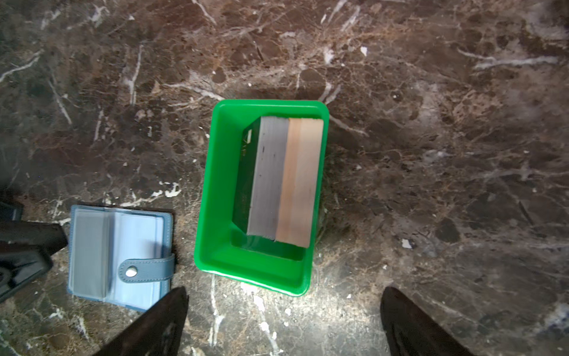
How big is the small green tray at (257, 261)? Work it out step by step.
Physical span ≈ 13.1 cm
Opposite edges: (250, 282), (274, 100)
Span in the image = √((274 - 250)² + (282 - 100)²) = 184 px
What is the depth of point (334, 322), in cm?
17.1
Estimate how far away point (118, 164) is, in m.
0.248
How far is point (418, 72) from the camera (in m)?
0.163
